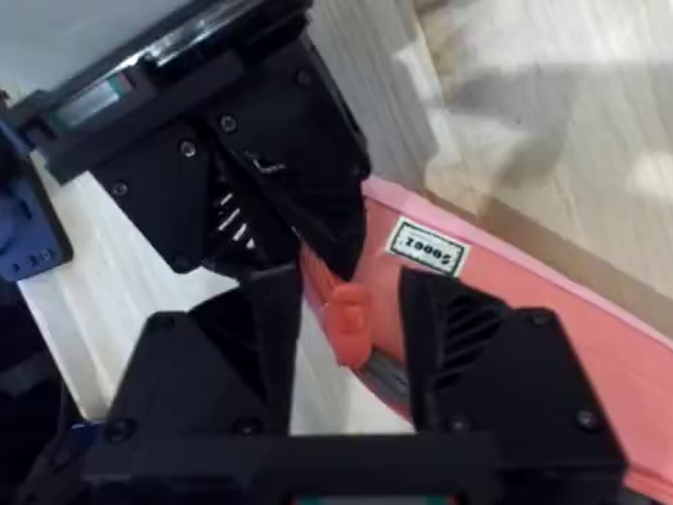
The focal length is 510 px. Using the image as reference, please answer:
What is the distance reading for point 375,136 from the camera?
0.934 ft

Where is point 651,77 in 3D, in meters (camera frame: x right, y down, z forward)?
(0.146, -0.081, 0.234)

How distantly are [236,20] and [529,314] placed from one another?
0.120 metres

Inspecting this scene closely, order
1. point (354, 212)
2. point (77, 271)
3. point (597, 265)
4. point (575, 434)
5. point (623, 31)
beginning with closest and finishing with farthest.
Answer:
point (575, 434) → point (354, 212) → point (623, 31) → point (597, 265) → point (77, 271)

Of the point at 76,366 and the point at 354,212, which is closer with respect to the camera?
the point at 354,212

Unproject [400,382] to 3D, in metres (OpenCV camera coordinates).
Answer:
(0.026, 0.053, 0.208)

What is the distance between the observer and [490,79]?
257mm

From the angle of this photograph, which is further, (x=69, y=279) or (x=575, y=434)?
(x=69, y=279)

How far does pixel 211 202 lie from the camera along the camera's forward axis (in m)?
0.189

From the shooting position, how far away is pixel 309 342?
0.336 m

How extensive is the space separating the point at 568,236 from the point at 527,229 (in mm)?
20

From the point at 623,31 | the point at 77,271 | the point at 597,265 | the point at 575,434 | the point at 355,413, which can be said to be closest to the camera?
the point at 575,434

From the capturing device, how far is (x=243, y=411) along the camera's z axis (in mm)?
121

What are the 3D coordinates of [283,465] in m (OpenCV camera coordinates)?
(-0.010, 0.040, 0.098)

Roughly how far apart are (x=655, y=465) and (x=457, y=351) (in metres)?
0.121

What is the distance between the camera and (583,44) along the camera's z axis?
239 mm

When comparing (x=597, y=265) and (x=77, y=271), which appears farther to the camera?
(x=77, y=271)

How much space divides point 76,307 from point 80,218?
74mm

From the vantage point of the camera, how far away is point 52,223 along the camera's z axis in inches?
14.73

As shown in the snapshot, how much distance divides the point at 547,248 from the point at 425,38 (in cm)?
12.7

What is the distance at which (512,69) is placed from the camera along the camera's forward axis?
9.94 inches

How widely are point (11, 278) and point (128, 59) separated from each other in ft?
1.055

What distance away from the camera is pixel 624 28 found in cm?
23.2
